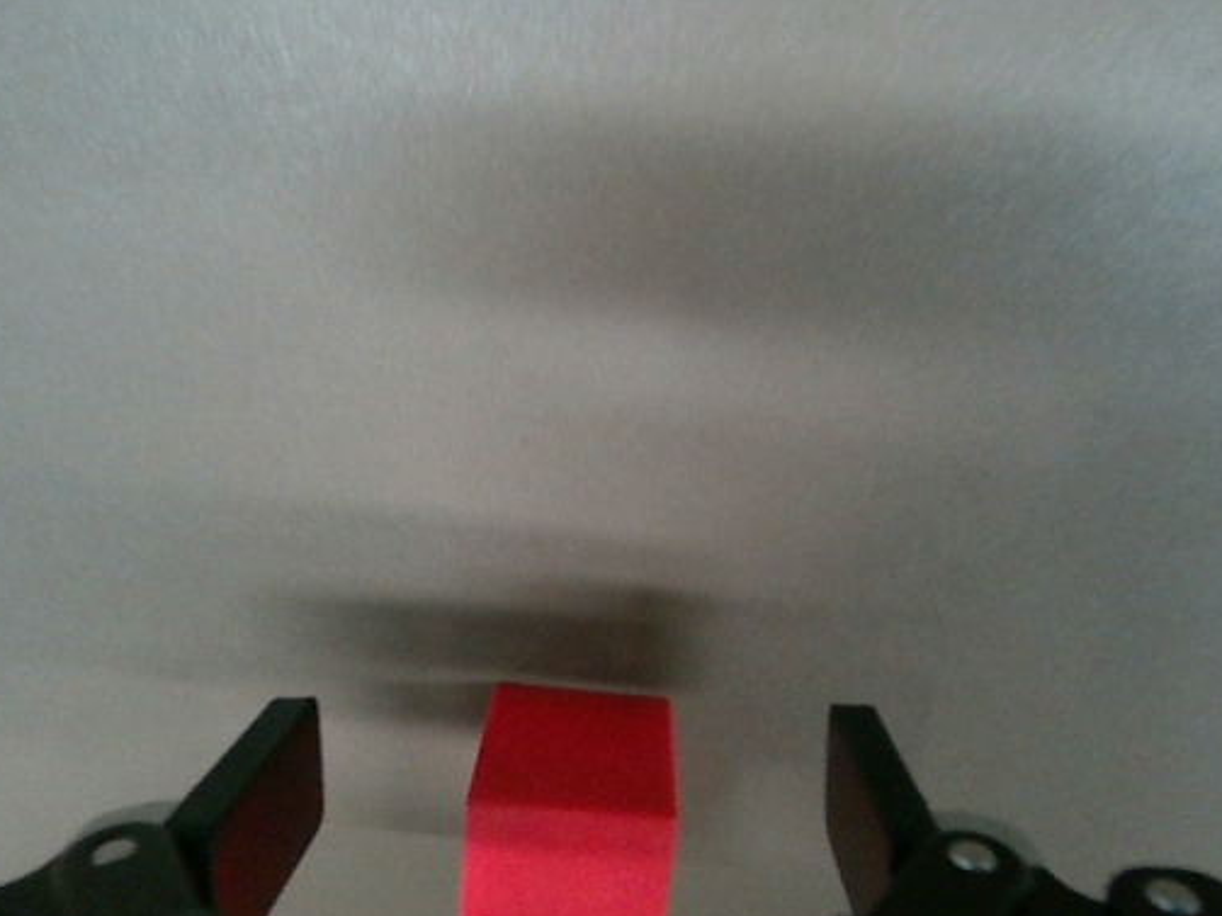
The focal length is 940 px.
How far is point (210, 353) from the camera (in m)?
0.160
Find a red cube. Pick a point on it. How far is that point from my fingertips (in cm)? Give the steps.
Where the fingertips would meet: at (575, 769), depth ≈ 16.4 cm
Red cube: at (572, 832), depth ≈ 14.5 cm
Forward = object depth - fingertip depth = 14.5 - 16.4 = -1.9 cm
Right of the fingertips ≈ 0.1 cm
Down from the fingertips ≈ 0.2 cm
Straight-line distance = √(forward² + right² + down²) = √((-1.9)² + 0.1² + 0.2²) = 1.9 cm
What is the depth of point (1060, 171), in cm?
14.8
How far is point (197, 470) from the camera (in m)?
0.166
